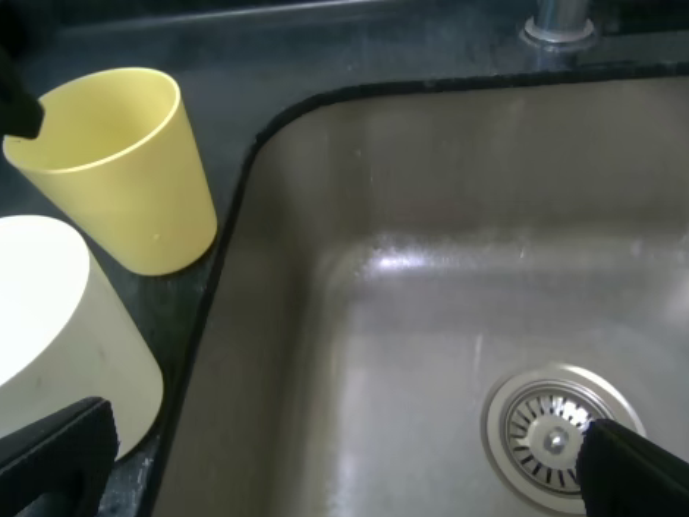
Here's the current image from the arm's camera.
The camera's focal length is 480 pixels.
After a 20 millimetres push forward along its pointing axis, is the end effector still shy of the white cup at (12, 339)?
A. No
B. Yes
Answer: B.
how far till the fingertips are even with the yellow cup at (112, 163)
A. 283 millimetres
B. 116 millimetres
C. 182 millimetres
Answer: B.
Is the white cup at (12, 339) sitting left or right of the fingertips?
A. right
B. left
Answer: B.
How far off is the drain at (546, 403) from the hand's fingertips?
A. 925 millimetres
B. 337 millimetres
C. 1532 millimetres
D. 559 millimetres
Answer: B.
The yellow cup at (112, 163) - right of the hand or not?
A. No
B. Yes
Answer: A.
